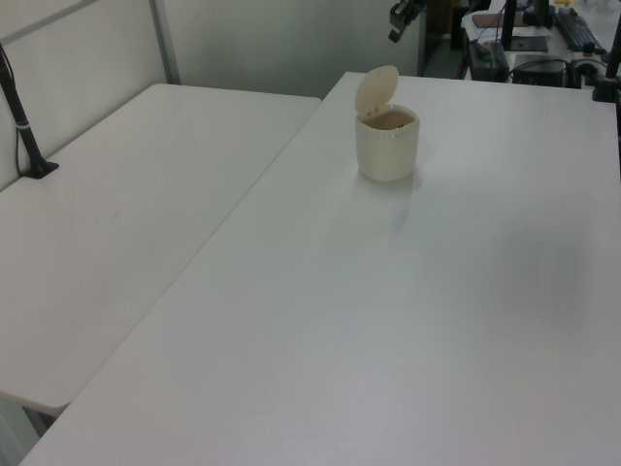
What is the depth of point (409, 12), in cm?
113.6
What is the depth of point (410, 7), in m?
1.12
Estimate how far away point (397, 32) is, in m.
1.19
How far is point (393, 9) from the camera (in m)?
1.11
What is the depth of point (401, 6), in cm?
110.9
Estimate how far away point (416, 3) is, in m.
1.12
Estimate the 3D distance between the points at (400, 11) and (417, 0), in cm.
4.7
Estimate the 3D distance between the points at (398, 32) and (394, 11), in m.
0.08
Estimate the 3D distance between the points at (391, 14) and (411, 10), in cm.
4.6
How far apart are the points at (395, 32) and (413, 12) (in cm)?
6.4
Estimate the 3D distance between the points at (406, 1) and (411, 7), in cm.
2.1
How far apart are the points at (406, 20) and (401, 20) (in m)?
0.04
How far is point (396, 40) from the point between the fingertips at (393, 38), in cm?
1.3
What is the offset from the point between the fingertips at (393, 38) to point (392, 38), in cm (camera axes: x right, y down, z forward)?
-0.4, 0.5, -1.5
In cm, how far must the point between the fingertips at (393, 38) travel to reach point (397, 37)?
1.6
